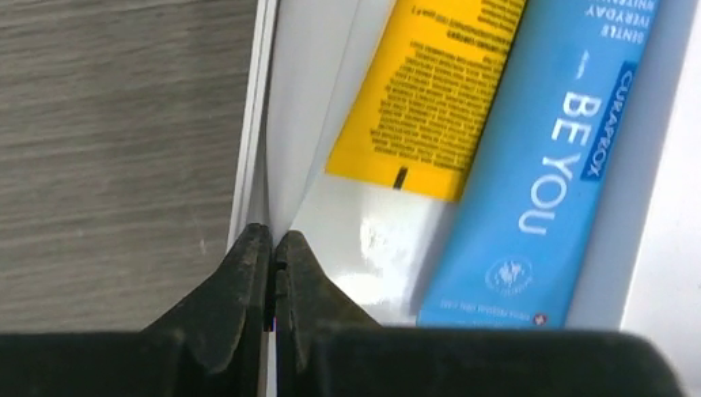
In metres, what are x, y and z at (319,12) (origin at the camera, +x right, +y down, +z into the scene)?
(-0.009, -0.052, 0.162)

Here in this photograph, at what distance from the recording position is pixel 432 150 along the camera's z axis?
16.9 cm

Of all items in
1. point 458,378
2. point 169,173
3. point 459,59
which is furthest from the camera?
point 169,173

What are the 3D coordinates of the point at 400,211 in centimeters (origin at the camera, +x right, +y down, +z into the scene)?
(1.5, 0.4, 18.3)

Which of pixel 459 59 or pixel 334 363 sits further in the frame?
pixel 459 59

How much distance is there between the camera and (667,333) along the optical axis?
7.92 inches

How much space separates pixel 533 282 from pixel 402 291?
3.8 cm

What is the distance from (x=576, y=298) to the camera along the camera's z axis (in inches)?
7.13

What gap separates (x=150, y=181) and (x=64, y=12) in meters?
0.057

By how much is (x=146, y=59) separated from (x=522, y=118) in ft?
0.358

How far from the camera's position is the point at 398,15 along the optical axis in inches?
6.00

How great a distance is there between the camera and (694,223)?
193 millimetres

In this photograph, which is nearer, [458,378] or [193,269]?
[458,378]

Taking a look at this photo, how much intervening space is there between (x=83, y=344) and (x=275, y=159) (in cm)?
13.4

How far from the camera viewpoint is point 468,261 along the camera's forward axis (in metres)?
0.175

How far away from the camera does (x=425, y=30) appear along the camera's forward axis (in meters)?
0.151

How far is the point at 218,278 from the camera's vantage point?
0.347 feet

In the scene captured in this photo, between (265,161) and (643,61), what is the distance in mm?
103

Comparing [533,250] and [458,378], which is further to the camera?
[533,250]

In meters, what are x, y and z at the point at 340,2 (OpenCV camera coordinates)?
(-0.003, -0.055, 0.162)

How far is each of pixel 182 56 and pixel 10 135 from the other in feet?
0.197

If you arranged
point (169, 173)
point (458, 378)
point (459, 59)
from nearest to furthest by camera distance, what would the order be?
point (458, 378) < point (459, 59) < point (169, 173)

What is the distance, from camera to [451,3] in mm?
149
